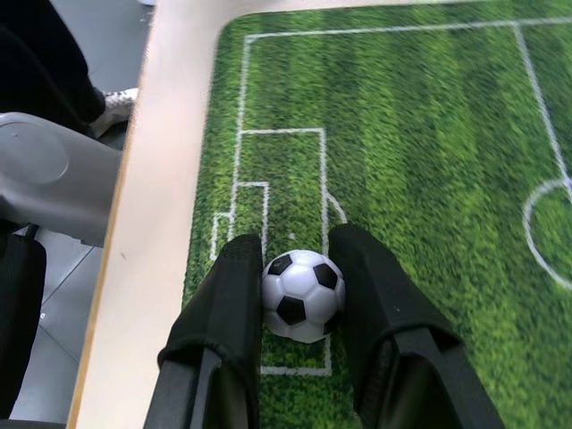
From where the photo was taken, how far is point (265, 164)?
0.117 metres

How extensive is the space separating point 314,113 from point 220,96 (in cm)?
3.6

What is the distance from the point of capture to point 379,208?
0.108 meters

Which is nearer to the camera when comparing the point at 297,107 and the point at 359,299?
the point at 359,299

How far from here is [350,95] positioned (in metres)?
0.124

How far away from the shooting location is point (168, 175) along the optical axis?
121mm

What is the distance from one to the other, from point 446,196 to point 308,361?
0.210 ft

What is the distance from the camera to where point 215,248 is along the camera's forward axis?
108 mm

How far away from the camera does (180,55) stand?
0.141 metres

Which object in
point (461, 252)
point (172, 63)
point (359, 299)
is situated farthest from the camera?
point (172, 63)

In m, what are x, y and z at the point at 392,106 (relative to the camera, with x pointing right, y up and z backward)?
(0.038, 0.037, -0.121)

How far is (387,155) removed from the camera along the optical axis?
11.5cm

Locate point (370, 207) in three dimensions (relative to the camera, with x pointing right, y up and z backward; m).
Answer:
(0.027, 0.002, -0.109)

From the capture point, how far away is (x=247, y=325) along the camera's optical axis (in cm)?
6.2

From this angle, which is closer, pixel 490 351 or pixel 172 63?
pixel 490 351

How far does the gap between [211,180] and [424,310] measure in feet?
0.257

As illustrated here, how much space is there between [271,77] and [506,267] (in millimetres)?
99

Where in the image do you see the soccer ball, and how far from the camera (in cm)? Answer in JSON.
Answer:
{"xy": [303, 294], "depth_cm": 7.8}
